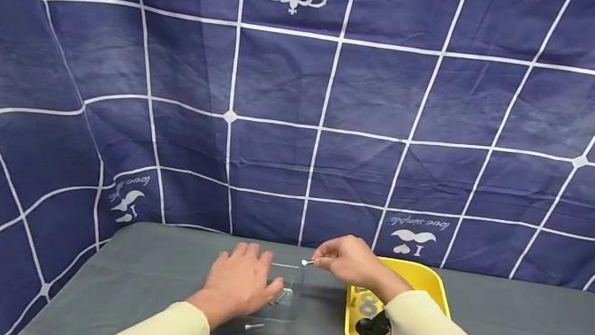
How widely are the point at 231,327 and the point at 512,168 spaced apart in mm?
573

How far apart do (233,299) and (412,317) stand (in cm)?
22.8

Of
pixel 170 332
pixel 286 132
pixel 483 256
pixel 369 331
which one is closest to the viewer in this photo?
pixel 170 332

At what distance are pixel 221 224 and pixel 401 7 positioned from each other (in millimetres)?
551

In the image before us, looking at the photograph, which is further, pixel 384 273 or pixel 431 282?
pixel 431 282

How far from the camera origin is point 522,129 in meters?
0.685

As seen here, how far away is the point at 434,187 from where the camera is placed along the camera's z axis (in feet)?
2.425

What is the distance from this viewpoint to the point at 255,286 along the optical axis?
1.768ft

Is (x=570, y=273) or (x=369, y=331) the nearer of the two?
(x=369, y=331)

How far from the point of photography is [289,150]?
0.737 metres

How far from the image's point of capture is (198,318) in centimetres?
43.9

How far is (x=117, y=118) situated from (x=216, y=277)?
37.5 cm

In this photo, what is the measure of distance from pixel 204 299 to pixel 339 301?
10.18 inches

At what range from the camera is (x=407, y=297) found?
1.468 feet

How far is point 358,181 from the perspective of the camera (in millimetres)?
747

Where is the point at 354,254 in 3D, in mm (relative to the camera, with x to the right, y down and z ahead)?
(80, 136, 559)

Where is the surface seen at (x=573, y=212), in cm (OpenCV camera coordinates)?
(50.4, 9.0, 70.8)

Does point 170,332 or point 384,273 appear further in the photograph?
point 384,273

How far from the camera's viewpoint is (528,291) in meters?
0.767

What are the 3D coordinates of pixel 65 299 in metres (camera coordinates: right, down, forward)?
(-0.357, 0.226, 0.621)

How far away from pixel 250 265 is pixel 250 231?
28.9cm

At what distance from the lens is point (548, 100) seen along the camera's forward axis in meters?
0.659

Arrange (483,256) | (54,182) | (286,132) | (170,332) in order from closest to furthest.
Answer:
(170,332) → (54,182) → (286,132) → (483,256)
